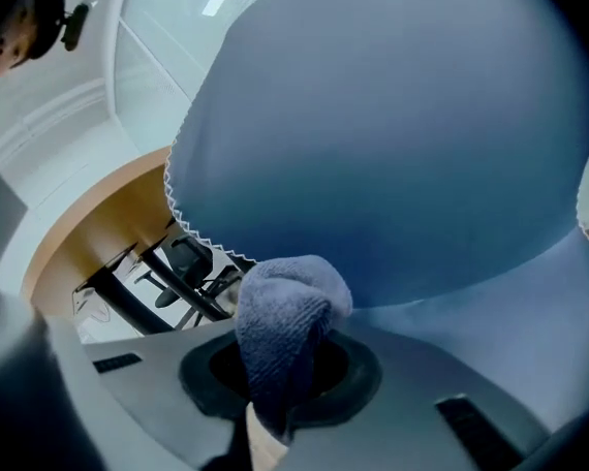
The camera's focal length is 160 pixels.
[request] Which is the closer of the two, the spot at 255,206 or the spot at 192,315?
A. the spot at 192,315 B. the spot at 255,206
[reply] B. the spot at 255,206
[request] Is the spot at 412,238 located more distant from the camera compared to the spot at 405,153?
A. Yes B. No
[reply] A. Yes
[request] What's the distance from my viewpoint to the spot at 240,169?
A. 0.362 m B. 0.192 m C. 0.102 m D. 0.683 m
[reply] C. 0.102 m
